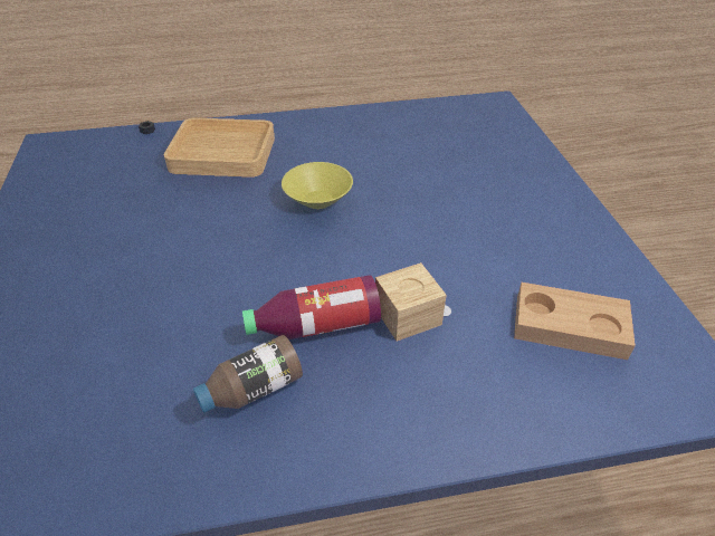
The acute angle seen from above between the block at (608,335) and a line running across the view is 15 degrees.
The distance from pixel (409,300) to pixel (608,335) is 25.1 centimetres.
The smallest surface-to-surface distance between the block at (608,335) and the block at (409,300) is 9.3 centimetres.
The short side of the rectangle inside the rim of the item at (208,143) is 13.3 centimetres.
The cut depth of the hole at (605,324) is 0.8 centimetres.
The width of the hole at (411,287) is 3.2 centimetres.
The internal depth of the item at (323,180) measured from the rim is 3.5 centimetres.
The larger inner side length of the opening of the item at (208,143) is 15.9 centimetres.
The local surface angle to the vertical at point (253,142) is 90 degrees.
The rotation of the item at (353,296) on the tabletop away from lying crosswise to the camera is 14 degrees.
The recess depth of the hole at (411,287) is 0.3 centimetres.
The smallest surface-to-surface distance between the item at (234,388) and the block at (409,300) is 13.2 centimetres.
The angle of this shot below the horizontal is 43 degrees.
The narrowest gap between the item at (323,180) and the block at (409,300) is 19.8 centimetres.
